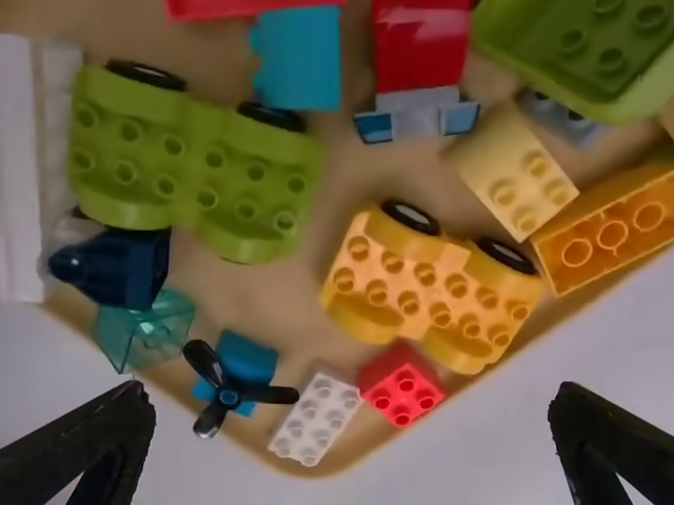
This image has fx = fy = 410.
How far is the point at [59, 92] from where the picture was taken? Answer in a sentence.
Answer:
In this image, the depth of the point at [59, 92] is roughly 5.9 inches.
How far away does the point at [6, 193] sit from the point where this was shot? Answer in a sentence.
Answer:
The picture puts the point at [6, 193] at a depth of 5.6 inches.
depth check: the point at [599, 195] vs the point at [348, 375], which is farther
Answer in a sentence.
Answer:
Depth comparison of the point at [599, 195] and the point at [348, 375]: the farther is the point at [348, 375].
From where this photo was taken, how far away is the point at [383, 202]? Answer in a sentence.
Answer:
Along the camera's viewing axis, the point at [383, 202] is 7.1 inches out.
